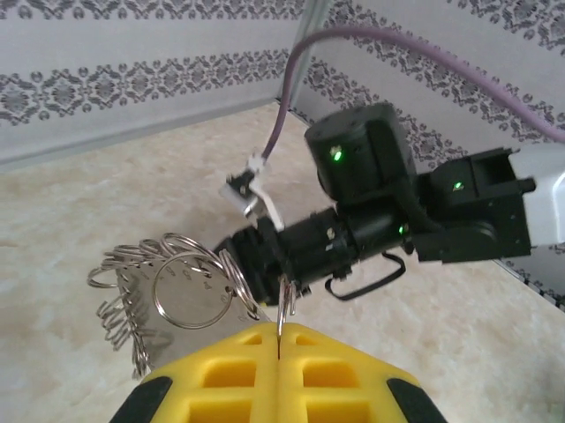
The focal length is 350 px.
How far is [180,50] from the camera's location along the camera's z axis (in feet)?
1.911

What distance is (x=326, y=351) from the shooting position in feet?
0.245

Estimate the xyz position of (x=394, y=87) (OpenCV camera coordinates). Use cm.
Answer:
(24.3, -26.3, 71.6)

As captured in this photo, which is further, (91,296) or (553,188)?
(91,296)

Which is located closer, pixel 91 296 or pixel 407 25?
pixel 91 296

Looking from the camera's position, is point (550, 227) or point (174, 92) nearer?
point (550, 227)

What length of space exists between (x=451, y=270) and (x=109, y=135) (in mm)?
606

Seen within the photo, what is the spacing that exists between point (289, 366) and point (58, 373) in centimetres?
33.2

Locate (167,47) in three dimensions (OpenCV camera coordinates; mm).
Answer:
(-177, -272, 559)

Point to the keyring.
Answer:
(169, 292)

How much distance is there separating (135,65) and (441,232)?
0.510 m

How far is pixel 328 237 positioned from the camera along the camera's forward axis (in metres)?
0.272

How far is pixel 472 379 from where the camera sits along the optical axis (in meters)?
0.433

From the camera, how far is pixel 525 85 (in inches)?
22.60

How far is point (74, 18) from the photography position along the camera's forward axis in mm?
435

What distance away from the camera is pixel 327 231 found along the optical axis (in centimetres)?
27.4

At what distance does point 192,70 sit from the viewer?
24.70 inches

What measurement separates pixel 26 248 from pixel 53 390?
0.166 meters
